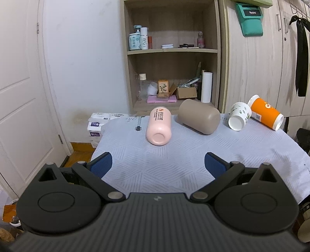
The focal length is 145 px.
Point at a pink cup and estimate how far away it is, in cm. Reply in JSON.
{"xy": [159, 126], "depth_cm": 32.4}
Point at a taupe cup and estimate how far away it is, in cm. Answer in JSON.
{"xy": [199, 118], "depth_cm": 35.9}
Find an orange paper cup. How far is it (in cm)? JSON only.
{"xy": [265, 112], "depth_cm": 37.6}
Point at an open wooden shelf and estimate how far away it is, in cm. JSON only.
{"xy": [172, 50], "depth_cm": 64.7}
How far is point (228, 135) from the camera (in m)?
0.36
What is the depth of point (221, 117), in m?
0.46
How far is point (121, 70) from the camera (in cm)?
102.8
